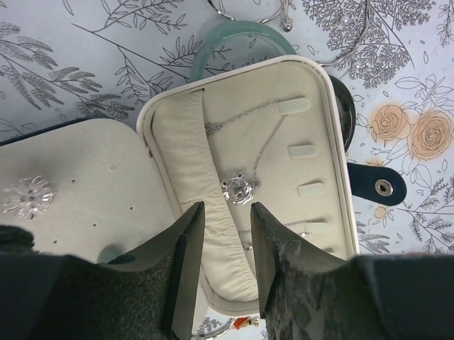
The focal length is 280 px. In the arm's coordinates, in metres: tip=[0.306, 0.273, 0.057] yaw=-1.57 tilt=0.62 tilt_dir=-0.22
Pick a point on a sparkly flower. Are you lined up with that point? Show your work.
Sparkly flower: at (32, 198)
Going straight down, the gripper lands at: (222, 192)
Gap right in the image ≈ -0.096 m
Gap up in the image ≈ 0.011 m, after correcting for the viewing angle (in raw pixels, the point is below the landing spot)
Image right, in the arm's axes = (cos(yaw), sin(yaw)) = (cos(-1.57), sin(-1.57)) = (0.001, -1.000)
Image up, in the arm's axes = (-sin(yaw), cos(yaw)) = (1.000, 0.001)
Move = gap right × image right + gap up × image up = -0.096 × (0.001, -1.000) + 0.011 × (1.000, 0.001) = (0.011, 0.096) m
New position = tip + move = (0.306, 0.273) + (0.011, 0.096) = (0.317, 0.369) m
Length of the move = √(0.011² + 0.096²) = 0.097 m
Lined up (within 0.02 m)? 0.097 ≥ 0.02, so no
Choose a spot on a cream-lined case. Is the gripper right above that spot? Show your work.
Cream-lined case: at (206, 130)
Going straight down, the gripper lands at: (222, 192)
Gap right in the image ≈ -0.009 m
Gap up in the image ≈ 0.038 m
Image right, in the arm's axes = (cos(yaw), sin(yaw)) = (cos(-1.57), sin(-1.57)) = (0.001, -1.000)
Image up, in the arm's axes = (-sin(yaw), cos(yaw)) = (1.000, 0.001)
Move = gap right × image right + gap up × image up = -0.009 × (0.001, -1.000) + 0.038 × (1.000, 0.001) = (0.038, 0.009) m
New position = tip + move = (0.306, 0.273) + (0.038, 0.009) = (0.344, 0.282) m
Length of the move = √(0.038² + 0.009²) = 0.039 m
Lined up (within 0.02 m)? 0.039 ≥ 0.02, so no
